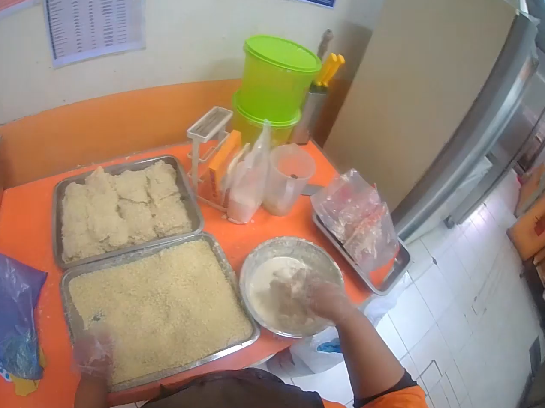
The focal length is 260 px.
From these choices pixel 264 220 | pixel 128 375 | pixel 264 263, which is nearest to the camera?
pixel 128 375

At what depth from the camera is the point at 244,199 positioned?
64.7cm

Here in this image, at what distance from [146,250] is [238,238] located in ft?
0.770

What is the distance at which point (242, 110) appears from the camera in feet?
2.248

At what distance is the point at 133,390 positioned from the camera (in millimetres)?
338

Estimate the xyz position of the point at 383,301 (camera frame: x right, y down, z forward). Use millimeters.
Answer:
(396, 335, 820)

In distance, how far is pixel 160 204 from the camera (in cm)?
59.6

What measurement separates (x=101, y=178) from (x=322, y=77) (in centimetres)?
73.2

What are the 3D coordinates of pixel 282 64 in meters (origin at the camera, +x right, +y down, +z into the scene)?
(0.034, -0.332, 0.570)

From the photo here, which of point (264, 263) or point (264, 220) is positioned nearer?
point (264, 263)

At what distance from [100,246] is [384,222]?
0.692m

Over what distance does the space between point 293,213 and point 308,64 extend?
0.404m

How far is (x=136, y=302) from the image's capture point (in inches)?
18.81

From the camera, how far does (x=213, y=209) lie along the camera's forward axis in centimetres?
69.5

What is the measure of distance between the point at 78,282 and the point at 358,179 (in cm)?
73.1

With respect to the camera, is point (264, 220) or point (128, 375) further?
point (264, 220)

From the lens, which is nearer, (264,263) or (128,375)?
(128,375)

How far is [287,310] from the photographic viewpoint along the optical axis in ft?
1.687

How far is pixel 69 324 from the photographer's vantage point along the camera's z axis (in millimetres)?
369

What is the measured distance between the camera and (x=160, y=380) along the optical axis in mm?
362

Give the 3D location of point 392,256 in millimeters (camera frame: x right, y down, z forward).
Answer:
(348, 150, 689)

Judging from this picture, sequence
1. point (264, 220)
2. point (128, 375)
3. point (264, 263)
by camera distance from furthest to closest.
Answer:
point (264, 220) → point (264, 263) → point (128, 375)

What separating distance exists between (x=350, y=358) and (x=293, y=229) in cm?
38.5
